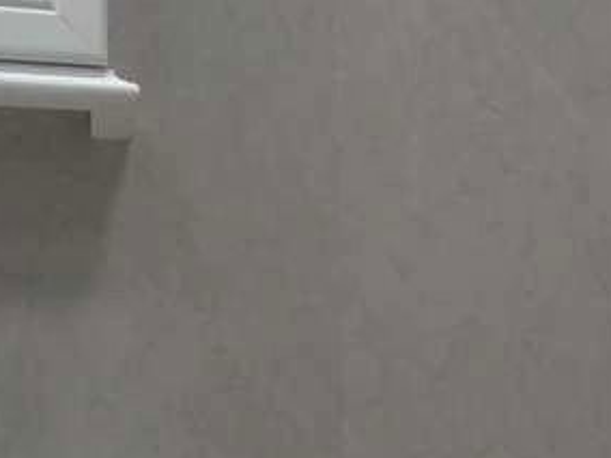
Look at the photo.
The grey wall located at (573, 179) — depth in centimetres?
76.4
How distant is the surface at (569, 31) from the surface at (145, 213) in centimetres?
42.0
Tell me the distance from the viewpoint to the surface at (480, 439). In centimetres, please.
71.8
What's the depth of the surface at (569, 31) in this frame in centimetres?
77.9
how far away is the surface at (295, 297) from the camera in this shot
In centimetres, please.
69.3
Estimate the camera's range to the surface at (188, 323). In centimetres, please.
67.0
